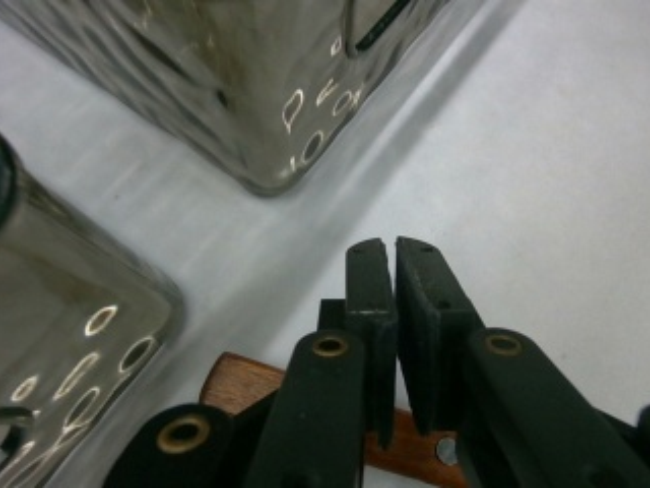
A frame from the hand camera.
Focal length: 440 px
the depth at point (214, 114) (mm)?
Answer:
103 millimetres
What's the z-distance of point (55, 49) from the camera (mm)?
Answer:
143 millimetres
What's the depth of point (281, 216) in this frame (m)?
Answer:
0.136 metres
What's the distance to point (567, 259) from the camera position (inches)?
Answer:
5.1 inches
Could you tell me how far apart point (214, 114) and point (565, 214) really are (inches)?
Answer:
4.3 inches
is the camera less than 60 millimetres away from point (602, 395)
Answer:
no
